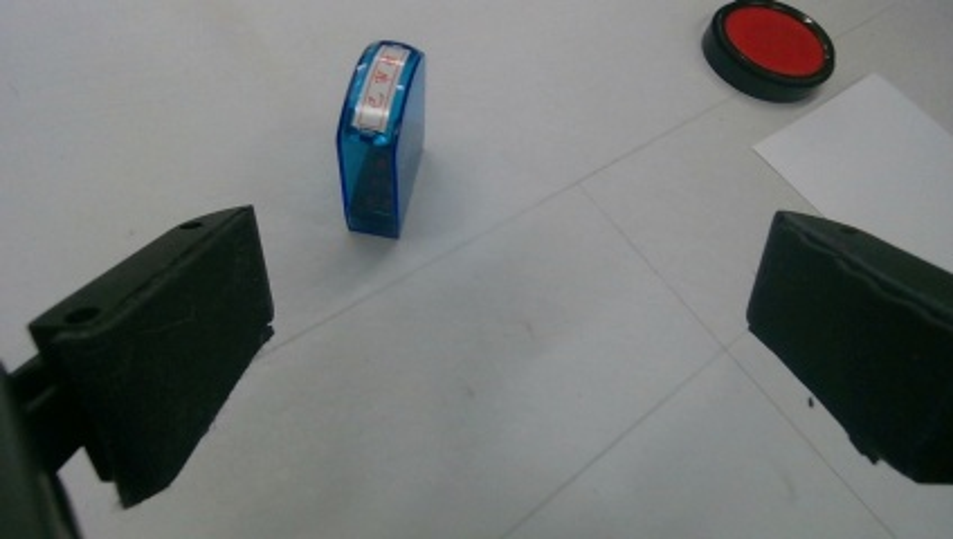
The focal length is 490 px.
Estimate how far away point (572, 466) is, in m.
0.163
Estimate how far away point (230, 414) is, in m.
0.157
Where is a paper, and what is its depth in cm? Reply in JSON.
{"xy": [864, 144], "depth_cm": 25.1}
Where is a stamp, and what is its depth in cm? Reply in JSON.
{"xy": [380, 140], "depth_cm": 14.9}
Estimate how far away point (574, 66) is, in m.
0.253
